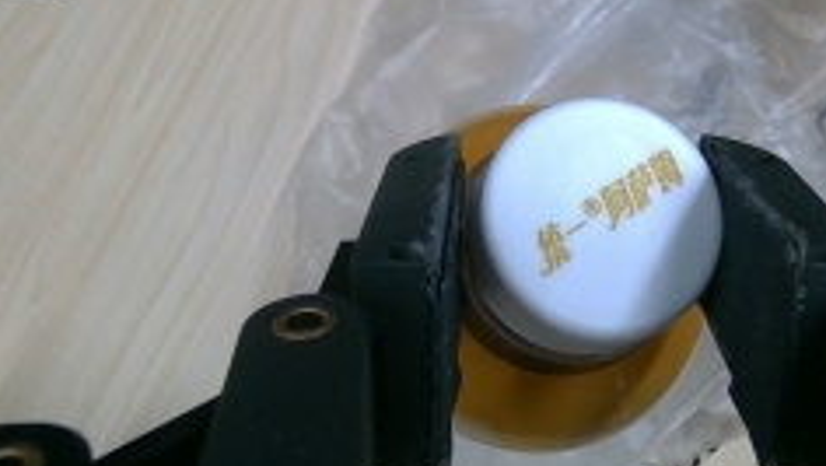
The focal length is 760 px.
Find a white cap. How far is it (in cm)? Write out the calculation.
Position in the image: (593, 229)
Opposite edges: (595, 99), (595, 359)
Size in the image = 359 − 99 = 260 px
Actual size ≈ 3.1 cm
Depth = focal length × actual size / size in the image = 760 × 3.1 / 260 = 9.1 cm
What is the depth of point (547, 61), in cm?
35.5
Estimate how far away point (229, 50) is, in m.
0.39
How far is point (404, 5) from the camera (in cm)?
36.9
